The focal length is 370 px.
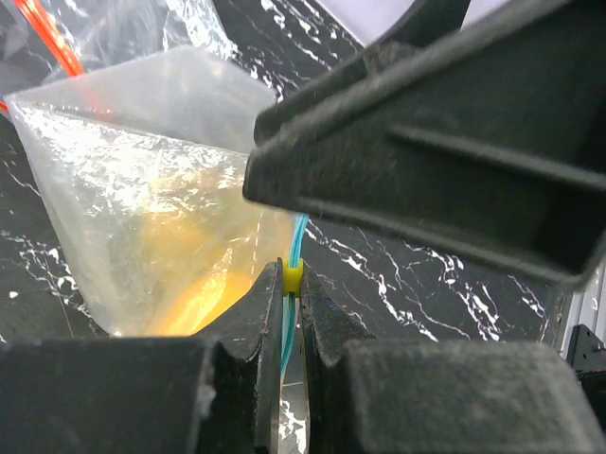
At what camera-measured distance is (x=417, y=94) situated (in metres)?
0.079

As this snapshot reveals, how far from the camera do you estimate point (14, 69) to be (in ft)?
1.054

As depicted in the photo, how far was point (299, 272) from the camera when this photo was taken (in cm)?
13.8

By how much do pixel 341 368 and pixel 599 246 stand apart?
0.069m

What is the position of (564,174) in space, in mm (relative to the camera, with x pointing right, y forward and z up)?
(58, 79, 12)

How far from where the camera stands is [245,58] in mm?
453

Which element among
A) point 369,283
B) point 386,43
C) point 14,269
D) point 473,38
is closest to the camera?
point 473,38

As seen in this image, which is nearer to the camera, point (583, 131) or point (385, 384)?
point (385, 384)

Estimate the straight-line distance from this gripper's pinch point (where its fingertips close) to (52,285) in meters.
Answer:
0.205

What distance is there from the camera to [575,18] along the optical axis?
0.239 feet

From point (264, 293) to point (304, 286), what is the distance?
0.017m

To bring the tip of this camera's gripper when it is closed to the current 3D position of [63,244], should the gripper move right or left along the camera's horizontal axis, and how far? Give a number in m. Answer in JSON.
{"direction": "left", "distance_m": 0.171}

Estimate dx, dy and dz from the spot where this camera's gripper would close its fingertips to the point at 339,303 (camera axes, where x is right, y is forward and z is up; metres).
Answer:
(0.043, 0.205, -0.051)

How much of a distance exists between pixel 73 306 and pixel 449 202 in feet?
0.873

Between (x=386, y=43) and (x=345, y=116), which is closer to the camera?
(x=345, y=116)

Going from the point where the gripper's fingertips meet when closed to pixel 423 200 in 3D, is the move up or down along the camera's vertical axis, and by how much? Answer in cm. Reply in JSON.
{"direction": "up", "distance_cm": 2.6}

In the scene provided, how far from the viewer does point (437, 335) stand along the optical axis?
0.386m

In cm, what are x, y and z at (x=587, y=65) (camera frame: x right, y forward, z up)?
(6.0, 7.5, 3.4)

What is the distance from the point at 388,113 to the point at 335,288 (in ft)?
0.954

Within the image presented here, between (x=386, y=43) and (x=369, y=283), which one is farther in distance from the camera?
(x=369, y=283)

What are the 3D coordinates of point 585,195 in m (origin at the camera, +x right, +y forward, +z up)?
(0.063, 0.079, 0.007)

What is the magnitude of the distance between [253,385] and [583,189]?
0.259 ft

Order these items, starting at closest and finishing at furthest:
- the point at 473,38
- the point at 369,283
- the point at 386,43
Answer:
the point at 473,38, the point at 386,43, the point at 369,283

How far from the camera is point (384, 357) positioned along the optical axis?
34 millimetres

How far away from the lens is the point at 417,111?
0.081 metres

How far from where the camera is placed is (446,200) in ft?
0.287

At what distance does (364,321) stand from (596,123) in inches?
11.77
